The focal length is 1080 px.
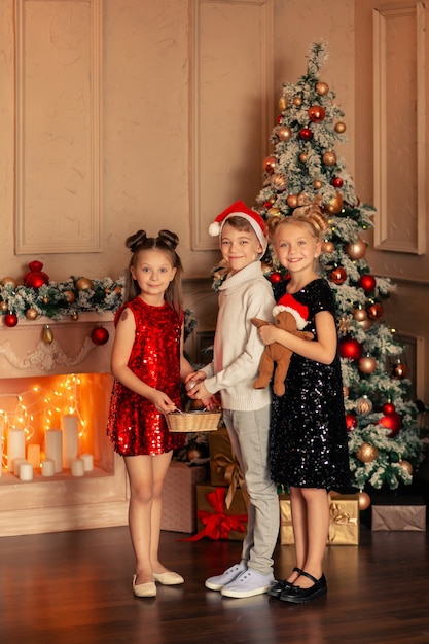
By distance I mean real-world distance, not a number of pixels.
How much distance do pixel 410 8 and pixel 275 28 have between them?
2.47ft

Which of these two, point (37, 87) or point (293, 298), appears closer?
point (293, 298)

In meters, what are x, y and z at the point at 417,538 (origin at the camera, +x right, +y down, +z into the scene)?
(0.92, 0.98, 4.89)

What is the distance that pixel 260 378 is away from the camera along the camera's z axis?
3.87m

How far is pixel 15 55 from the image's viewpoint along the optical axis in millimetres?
5234

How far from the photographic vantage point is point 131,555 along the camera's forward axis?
465 centimetres

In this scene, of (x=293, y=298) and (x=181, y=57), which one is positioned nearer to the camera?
(x=293, y=298)

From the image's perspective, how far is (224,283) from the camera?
407 centimetres

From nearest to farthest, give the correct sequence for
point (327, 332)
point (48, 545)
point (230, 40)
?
1. point (327, 332)
2. point (48, 545)
3. point (230, 40)

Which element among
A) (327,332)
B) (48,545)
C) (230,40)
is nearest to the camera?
(327,332)

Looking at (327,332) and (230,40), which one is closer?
(327,332)

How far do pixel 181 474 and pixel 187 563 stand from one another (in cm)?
63

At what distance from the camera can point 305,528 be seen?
4.07 m

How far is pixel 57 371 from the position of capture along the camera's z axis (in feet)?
16.7

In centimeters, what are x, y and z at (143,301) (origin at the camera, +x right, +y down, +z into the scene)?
(-27, -8, 411)

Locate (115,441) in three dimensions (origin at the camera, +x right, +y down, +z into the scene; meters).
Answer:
(-0.37, 0.45, 4.08)

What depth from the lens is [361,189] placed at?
593cm

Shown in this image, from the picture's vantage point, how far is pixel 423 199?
5414 millimetres

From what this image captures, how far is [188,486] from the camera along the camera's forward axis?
199 inches

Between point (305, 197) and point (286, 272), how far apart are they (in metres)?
0.36

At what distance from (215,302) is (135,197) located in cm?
72

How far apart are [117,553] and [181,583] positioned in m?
0.54

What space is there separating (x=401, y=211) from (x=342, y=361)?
40.0 inches
